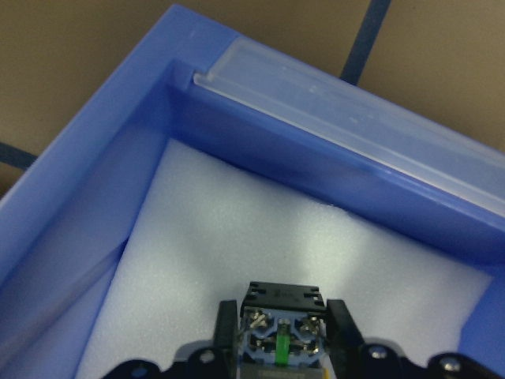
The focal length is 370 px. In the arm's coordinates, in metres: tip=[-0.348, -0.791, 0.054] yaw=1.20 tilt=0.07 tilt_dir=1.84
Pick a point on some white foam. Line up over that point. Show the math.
White foam: at (218, 228)
Going straight down, the gripper lands at: (281, 321)
Gap right in the image ≈ -0.027 m
Gap up in the image ≈ 0.039 m
Image right, in the arm's axes = (cos(yaw), sin(yaw)) = (cos(1.20), sin(1.20)) = (0.362, 0.932)
Image up, in the arm's axes = (-sin(yaw), cos(yaw)) = (-0.932, 0.362)
Move = gap right × image right + gap up × image up = -0.027 × (0.362, 0.932) + 0.039 × (-0.932, 0.362) = (-0.046, -0.011) m
Goal = tip + move = (-0.348, -0.791) + (-0.046, -0.011) = (-0.394, -0.802) m
Distance to move = √((-0.046)² + (-0.011)²) = 0.047 m
Lined up to begin with (within 0.02 m)? 0.047 ≥ 0.02, so no
